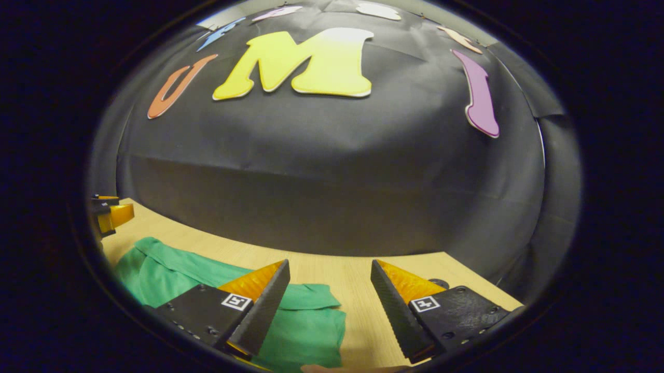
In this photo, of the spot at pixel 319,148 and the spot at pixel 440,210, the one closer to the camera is the spot at pixel 319,148.
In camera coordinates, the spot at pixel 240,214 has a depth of 11.1 in.
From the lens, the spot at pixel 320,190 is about 10.6 in away.
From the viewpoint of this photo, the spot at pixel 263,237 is 12.0 in away.
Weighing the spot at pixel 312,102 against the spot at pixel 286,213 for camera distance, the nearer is the spot at pixel 312,102.
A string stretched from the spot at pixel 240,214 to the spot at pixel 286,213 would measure 3.7 in.
